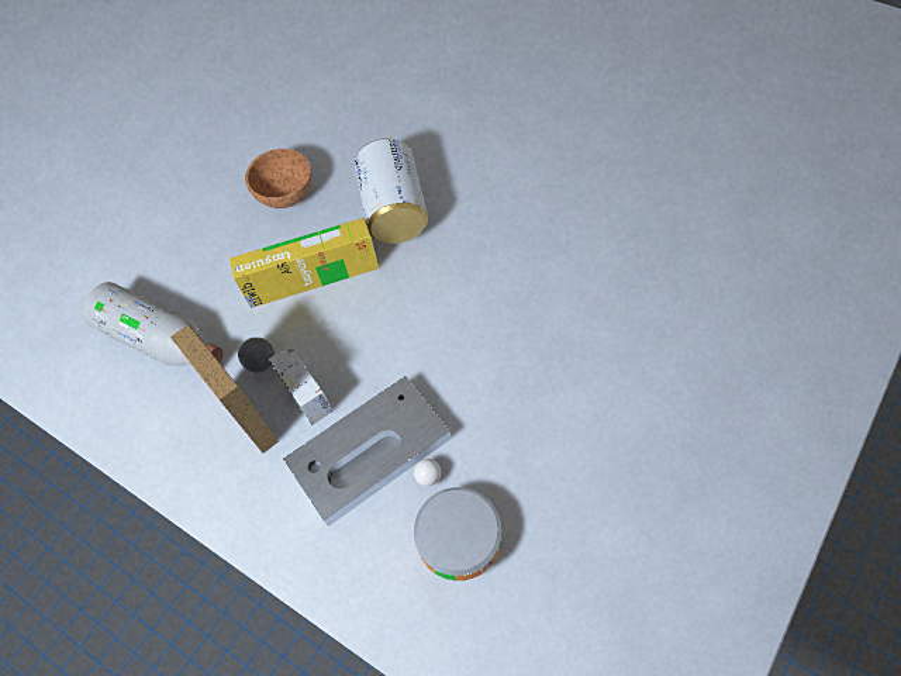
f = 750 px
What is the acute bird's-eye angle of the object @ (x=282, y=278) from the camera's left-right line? Roughly 18 degrees
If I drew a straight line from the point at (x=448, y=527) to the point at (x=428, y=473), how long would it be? Roughly 6.1 centimetres
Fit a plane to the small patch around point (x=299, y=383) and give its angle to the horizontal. Roughly 0 degrees
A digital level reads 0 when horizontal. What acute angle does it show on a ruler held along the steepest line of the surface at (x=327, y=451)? Roughly 0 degrees
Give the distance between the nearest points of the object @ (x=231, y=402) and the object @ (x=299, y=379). Roughly 3.8 centimetres
